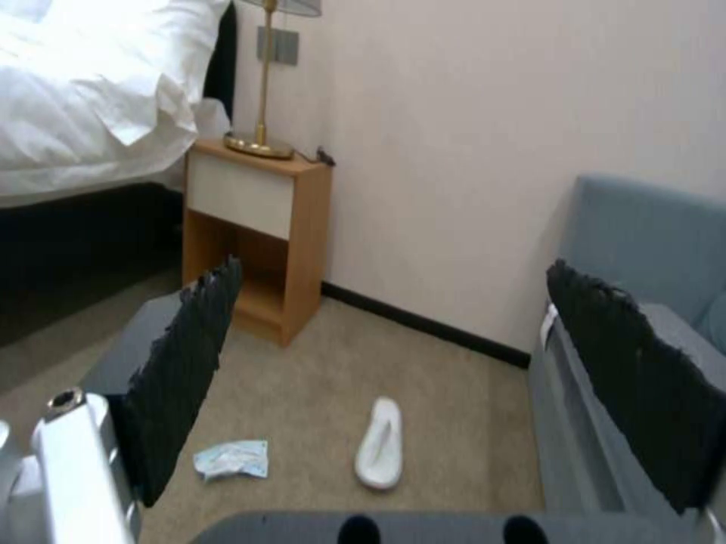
what is distance of point (485, 86) to the camera
1.25 meters
Depth to point (392, 406), please.
1.04 meters
Tell me the distance between the camera and point (460, 70).
1.26 meters
Does the camera see point (491, 171) from a shorter distance than point (655, 350)?
no
